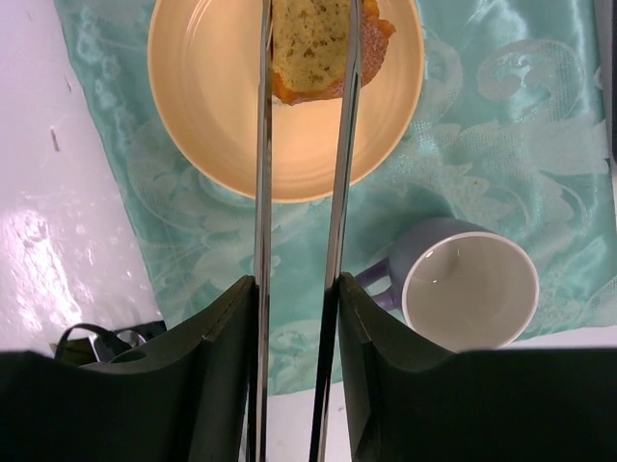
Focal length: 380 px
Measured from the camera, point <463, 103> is 30 centimetres away.
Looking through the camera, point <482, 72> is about 29 centimetres away.
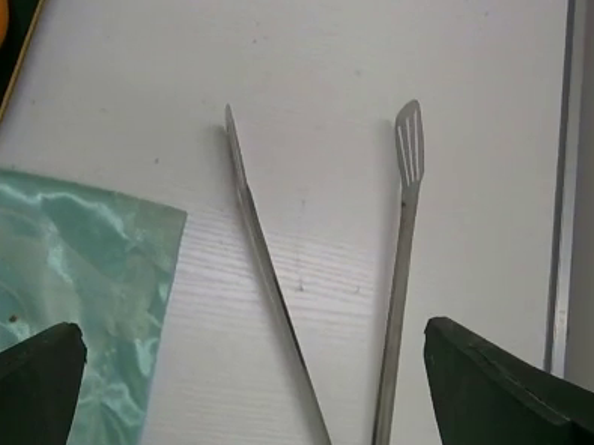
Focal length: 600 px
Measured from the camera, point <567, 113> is 47 centimetres away.
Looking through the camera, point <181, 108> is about 39 centimetres away.
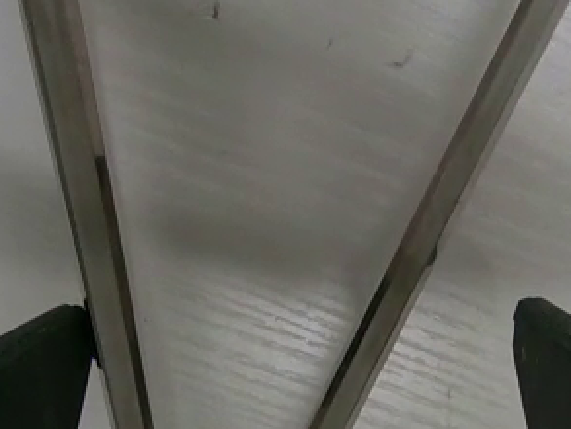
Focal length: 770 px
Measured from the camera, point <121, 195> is 16 centimetres away.
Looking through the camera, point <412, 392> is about 17 centimetres away.
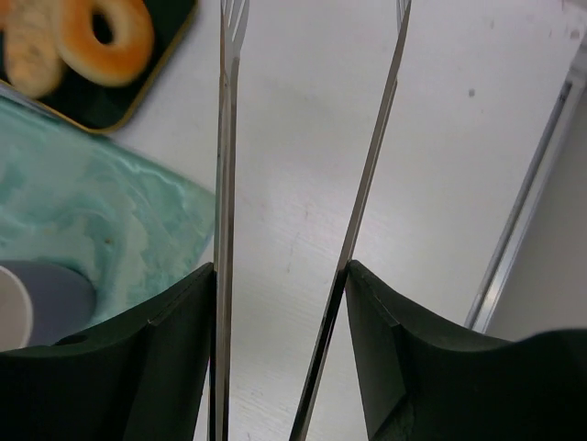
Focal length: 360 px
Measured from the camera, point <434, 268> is 35 centimetres away.
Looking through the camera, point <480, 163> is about 36 centimetres away.
